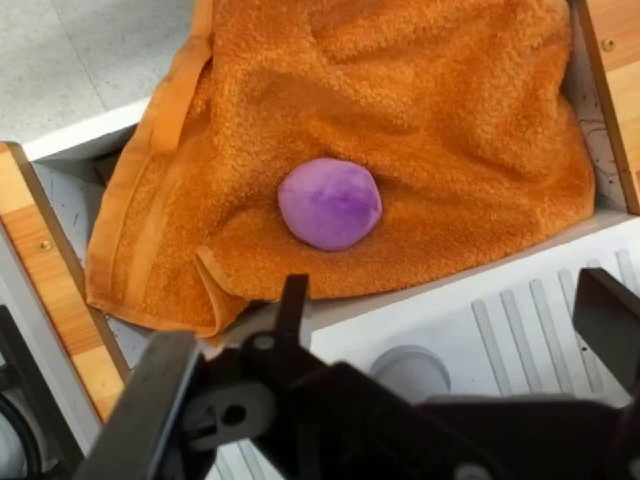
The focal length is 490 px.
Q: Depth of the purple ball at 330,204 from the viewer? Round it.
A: 30 centimetres
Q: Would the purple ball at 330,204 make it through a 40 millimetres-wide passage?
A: no
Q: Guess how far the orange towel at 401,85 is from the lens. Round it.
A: 28 centimetres
